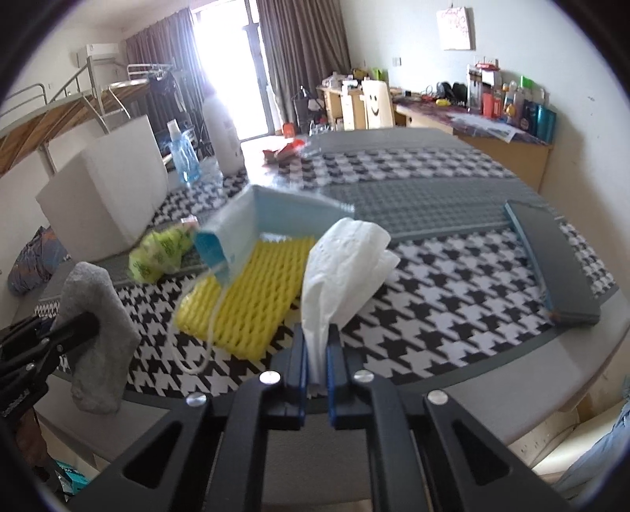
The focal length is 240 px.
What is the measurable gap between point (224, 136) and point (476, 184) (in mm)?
379

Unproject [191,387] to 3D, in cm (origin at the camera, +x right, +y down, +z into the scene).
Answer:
(-8.0, 7.7, 12.7)

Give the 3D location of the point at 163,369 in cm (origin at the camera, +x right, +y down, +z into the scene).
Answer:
(-10.9, 7.3, 13.7)

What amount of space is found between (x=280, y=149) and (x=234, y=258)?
285mm

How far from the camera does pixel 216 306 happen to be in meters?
0.131

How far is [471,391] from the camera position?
0.335ft

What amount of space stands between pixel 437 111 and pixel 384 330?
3.006 ft

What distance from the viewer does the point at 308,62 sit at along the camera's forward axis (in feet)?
8.272

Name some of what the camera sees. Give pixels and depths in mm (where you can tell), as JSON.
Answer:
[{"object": "yellow foam net", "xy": [244, 299]}, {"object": "crumpled yellow-green packet", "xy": [158, 252], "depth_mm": 187}, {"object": "blue face mask", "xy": [252, 225], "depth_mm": 174}, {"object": "grey flat case", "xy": [551, 264]}]

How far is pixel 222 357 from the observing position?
14.2 centimetres

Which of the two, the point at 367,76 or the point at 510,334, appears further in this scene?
the point at 367,76

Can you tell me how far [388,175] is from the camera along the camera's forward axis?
28.8cm

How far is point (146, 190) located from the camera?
29.4cm

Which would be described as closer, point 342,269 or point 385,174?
point 342,269

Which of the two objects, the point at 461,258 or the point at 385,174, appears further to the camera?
the point at 385,174

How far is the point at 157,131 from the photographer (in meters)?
2.780

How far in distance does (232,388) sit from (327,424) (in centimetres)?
6.0

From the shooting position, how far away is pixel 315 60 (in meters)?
2.520
